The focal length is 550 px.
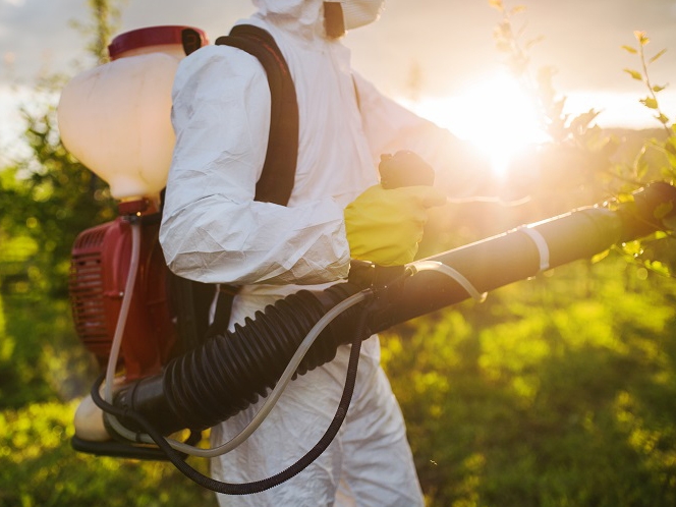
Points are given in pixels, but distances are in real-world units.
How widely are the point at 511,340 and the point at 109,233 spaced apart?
4693 millimetres

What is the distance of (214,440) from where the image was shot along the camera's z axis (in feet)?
5.26

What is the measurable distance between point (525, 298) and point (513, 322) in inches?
46.7

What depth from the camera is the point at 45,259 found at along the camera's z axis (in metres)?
5.95

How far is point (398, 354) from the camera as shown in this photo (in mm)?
5095

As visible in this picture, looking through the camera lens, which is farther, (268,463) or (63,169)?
(63,169)

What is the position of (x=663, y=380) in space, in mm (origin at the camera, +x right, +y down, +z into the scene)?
(2597, 1012, 4414)

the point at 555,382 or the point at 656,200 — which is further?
the point at 555,382

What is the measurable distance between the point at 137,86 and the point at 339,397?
3.41 feet

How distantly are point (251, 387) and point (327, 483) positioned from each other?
0.44 meters

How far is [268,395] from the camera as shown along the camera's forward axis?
134 centimetres

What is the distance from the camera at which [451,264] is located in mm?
1401

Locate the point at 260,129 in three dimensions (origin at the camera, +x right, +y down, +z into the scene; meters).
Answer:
(-0.19, -0.30, 1.32)

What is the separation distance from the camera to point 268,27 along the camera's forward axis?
4.96 feet

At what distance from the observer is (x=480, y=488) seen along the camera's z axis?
319cm

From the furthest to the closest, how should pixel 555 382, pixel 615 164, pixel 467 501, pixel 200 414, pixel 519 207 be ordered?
1. pixel 555 382
2. pixel 467 501
3. pixel 519 207
4. pixel 615 164
5. pixel 200 414

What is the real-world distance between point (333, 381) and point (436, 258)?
459 millimetres

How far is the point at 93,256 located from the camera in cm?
162

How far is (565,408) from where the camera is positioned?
13.7ft

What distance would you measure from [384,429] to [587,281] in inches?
285

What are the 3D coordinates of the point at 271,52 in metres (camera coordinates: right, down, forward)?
(-0.17, -0.51, 1.39)

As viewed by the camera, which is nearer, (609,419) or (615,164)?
(615,164)

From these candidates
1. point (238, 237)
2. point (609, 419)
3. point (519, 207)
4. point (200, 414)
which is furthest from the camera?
point (609, 419)
